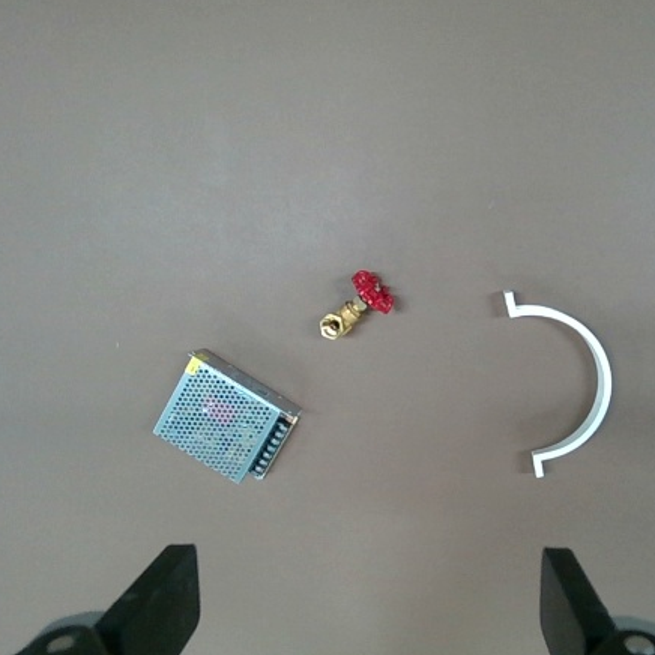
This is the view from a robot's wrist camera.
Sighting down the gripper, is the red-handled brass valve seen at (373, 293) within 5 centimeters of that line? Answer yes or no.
No

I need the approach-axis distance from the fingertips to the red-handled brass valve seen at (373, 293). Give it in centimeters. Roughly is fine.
About 42 centimeters along the axis.

